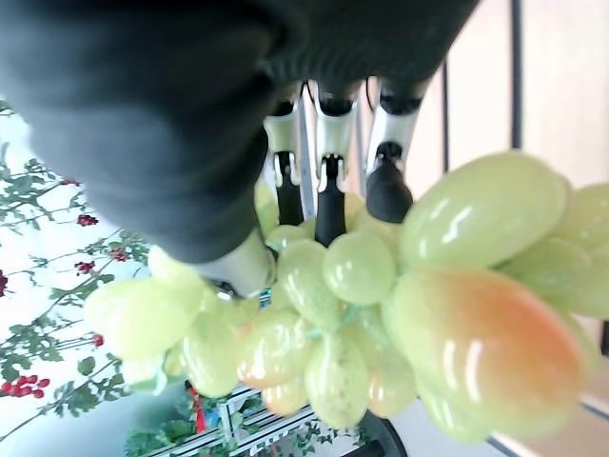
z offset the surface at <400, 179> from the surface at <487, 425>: 2.1 inches.
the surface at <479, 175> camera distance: 2.9 inches.
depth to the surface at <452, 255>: 3.1 inches.
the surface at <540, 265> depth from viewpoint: 3.1 inches.
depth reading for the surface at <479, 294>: 2.8 inches.
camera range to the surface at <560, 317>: 2.7 inches.
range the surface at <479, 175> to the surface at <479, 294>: 1.1 inches.
